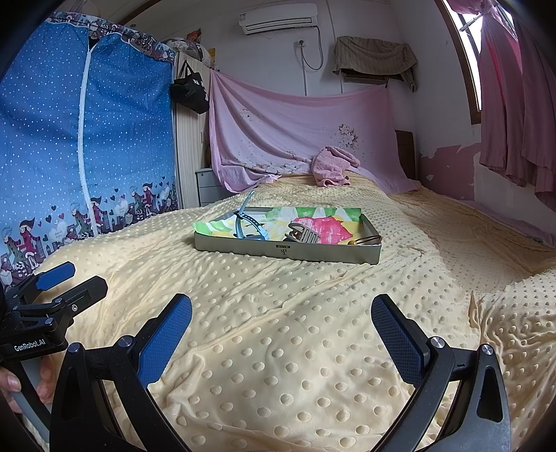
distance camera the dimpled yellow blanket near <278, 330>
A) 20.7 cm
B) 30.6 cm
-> A) 20.7 cm
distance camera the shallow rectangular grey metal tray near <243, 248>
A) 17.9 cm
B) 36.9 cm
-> B) 36.9 cm
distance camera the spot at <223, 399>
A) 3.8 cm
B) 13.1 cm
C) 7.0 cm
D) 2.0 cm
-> B) 13.1 cm
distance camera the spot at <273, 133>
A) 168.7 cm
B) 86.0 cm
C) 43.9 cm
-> A) 168.7 cm
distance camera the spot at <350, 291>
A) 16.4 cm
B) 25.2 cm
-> B) 25.2 cm
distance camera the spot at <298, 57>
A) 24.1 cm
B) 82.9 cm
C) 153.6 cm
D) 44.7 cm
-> C) 153.6 cm
